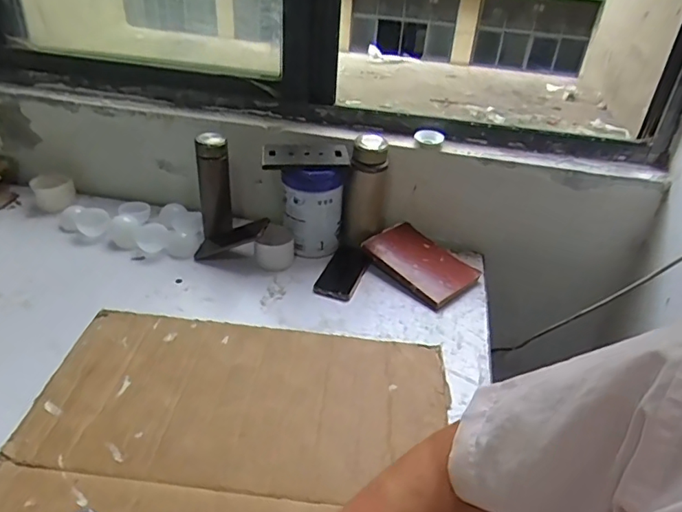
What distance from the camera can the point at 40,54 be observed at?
1192mm

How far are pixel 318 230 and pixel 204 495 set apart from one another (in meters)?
0.551

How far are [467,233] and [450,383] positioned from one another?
1.325ft

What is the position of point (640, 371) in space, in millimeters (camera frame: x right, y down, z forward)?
(154, 59, 274)

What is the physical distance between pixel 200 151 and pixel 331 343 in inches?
17.90

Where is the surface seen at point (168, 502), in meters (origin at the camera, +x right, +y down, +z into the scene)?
(-0.219, 0.312, 0.678)

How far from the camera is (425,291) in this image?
103.5 centimetres

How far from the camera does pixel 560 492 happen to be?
1.049 feet

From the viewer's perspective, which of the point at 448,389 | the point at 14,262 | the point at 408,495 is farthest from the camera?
the point at 14,262

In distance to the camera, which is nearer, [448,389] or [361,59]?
[448,389]

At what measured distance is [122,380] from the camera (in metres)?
0.821

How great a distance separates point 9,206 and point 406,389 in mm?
961

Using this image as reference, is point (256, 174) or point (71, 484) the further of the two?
point (256, 174)

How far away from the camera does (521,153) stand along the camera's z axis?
1.067 m

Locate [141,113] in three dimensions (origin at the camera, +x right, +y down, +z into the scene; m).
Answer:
(-0.435, -0.311, 1.166)

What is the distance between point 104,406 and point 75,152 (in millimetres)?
705

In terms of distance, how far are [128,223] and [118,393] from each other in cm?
42.8

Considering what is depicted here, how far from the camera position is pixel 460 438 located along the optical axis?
417mm

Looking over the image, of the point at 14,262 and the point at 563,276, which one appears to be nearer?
the point at 14,262

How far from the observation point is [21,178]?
1.293m

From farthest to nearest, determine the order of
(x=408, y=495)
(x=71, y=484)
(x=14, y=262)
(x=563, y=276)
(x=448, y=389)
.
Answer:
(x=563, y=276)
(x=14, y=262)
(x=448, y=389)
(x=71, y=484)
(x=408, y=495)

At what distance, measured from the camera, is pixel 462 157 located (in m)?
1.074

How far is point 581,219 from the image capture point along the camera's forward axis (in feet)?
3.571
